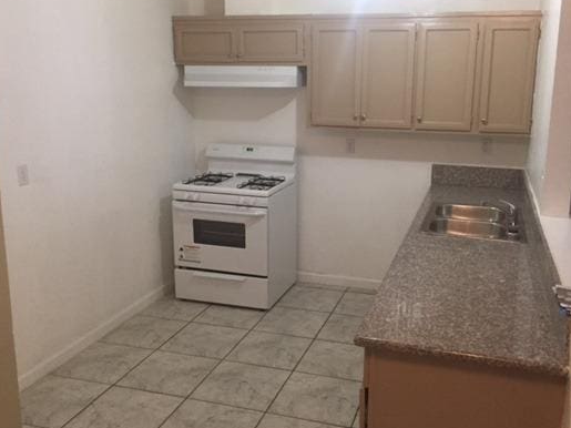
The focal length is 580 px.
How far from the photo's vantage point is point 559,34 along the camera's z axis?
2462 millimetres

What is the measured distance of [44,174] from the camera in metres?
3.20

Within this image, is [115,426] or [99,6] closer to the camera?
[115,426]

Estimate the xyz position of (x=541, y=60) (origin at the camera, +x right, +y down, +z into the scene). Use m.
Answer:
(1.48, -0.89, 3.24)

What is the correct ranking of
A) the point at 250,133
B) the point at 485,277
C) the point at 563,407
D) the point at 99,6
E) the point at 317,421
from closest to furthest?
the point at 563,407 < the point at 485,277 < the point at 317,421 < the point at 99,6 < the point at 250,133

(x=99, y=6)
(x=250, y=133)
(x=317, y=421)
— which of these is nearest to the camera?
(x=317, y=421)

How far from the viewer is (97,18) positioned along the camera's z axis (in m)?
3.49

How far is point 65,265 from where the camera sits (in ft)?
11.2

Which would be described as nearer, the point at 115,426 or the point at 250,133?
the point at 115,426

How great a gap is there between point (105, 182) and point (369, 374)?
251 cm

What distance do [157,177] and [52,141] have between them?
109cm

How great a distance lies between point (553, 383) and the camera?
60.9 inches

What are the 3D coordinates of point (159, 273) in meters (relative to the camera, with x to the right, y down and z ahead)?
(-0.94, 0.44, 4.37)

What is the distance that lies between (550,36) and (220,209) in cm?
234

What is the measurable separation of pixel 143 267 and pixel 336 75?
1.92 metres

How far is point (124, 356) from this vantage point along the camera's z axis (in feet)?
11.5

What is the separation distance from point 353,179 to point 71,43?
84.7 inches

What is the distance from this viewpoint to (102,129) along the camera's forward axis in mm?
3634

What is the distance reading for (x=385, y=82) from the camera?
12.6 ft

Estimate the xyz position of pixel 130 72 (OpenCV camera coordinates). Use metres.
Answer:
(-1.02, -0.93, 3.82)

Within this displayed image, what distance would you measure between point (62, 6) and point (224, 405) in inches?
91.8

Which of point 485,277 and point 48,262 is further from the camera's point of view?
point 48,262

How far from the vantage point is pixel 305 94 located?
4.35 meters
